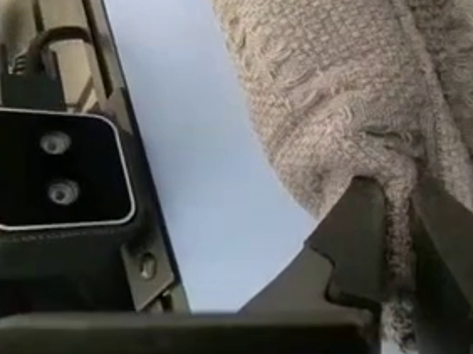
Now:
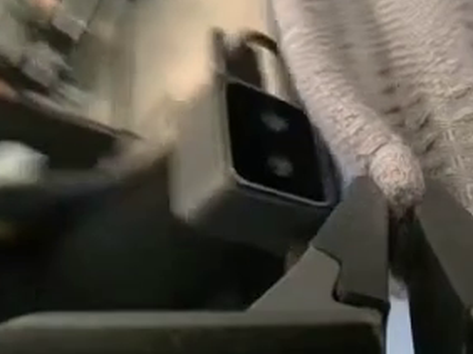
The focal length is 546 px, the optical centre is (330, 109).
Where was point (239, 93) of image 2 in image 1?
[2, 120]
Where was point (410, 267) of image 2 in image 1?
on the gripper
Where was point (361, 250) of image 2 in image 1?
on the gripper
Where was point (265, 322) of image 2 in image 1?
on the gripper
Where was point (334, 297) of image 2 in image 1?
on the gripper
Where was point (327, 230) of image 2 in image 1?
on the gripper
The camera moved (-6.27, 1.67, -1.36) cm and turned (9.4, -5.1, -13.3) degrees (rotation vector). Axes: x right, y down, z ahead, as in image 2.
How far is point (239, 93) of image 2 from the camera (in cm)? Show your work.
Same point in image 1: (2, 120)
Lens distortion: small
Without the rotation = (2, 120) rotated by (-9.4, 5.1, 13.3) degrees = (59, 139)
Disparity in x = 59 - 239 = -180 px
Pixels from centre = 59 - 330 = -271 px
Depth = (focal length * move right - pixels from centre * move ahead) / disparity = (546 * (-6.27) - (-271) * (-1.36)) / (-180) = (-3423.42 - 368.56) / (-180) = -3791.98 / (-180) = 21.1 cm
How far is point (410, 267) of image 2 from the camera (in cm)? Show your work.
Same point in image 1: it moves with the camera, so can't triangulate
Estimated depth ~ 8.3 cm
